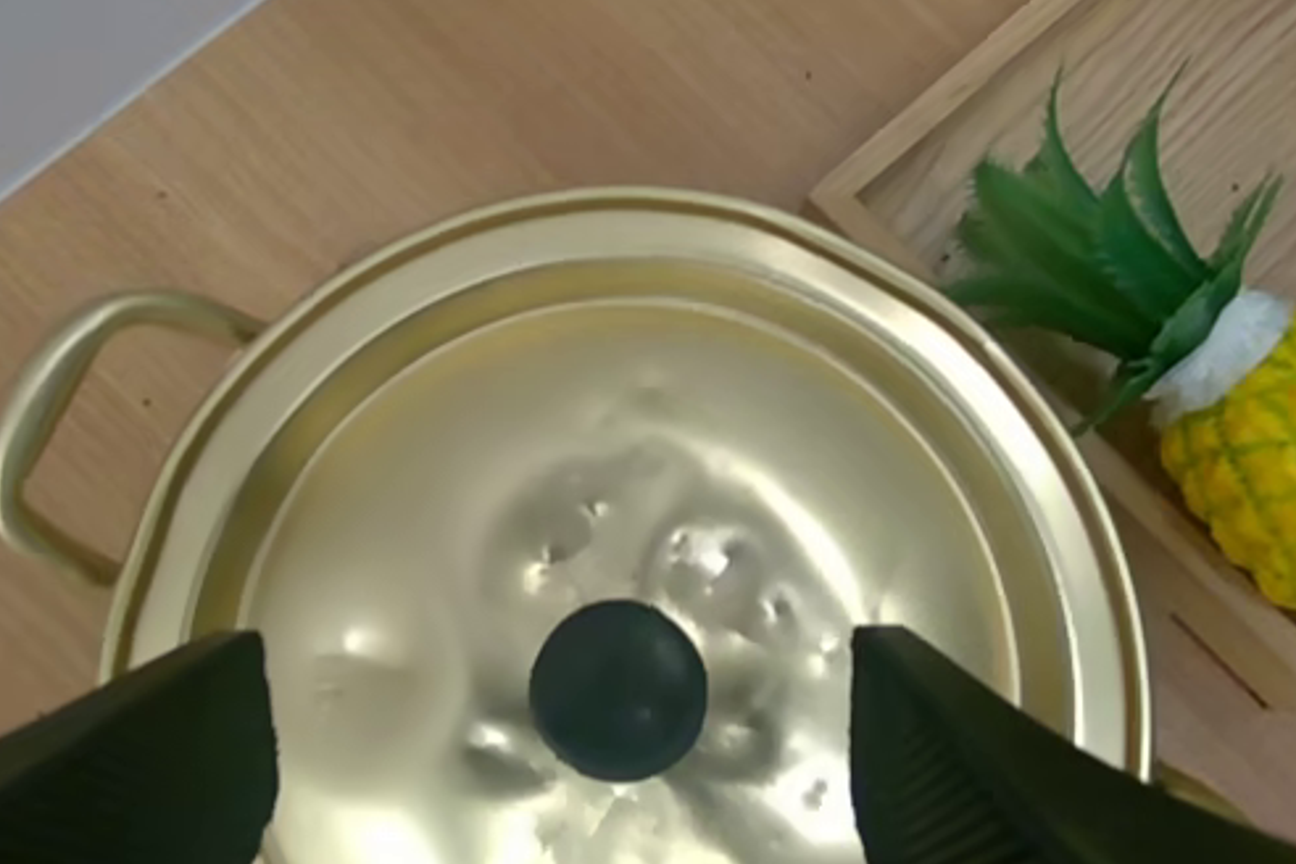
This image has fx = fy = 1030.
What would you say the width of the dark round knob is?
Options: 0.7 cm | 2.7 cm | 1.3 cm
2.7 cm

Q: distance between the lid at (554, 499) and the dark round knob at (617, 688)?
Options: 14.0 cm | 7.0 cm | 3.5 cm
3.5 cm

